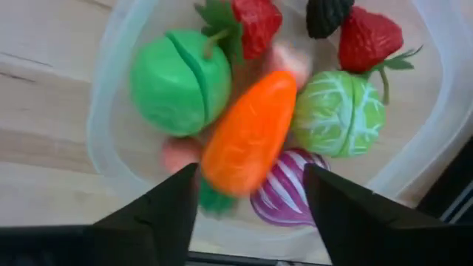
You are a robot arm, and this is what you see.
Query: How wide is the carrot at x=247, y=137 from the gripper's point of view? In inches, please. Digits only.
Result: 1.3
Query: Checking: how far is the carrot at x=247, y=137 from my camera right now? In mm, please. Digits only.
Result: 117
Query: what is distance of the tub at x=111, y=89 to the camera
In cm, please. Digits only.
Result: 14.9
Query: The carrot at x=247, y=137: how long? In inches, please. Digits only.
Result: 2.8
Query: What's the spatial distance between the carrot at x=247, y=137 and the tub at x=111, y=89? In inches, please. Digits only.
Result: 3.7
